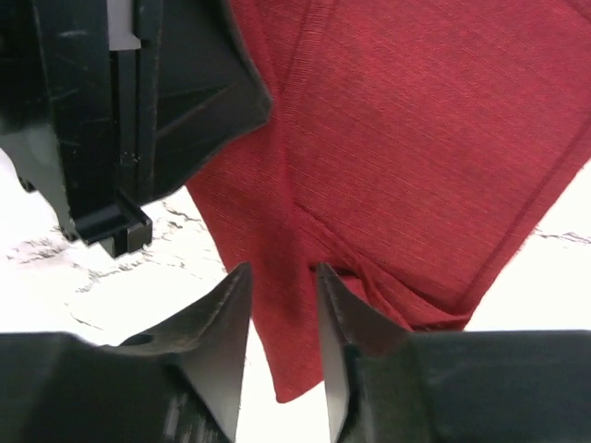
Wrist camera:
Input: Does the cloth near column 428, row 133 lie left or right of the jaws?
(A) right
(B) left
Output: (A) right
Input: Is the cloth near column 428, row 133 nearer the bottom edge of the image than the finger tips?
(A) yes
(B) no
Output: (B) no
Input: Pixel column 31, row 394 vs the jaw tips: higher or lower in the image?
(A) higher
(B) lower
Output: (B) lower
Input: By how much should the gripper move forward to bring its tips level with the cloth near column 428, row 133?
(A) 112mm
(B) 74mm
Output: (B) 74mm
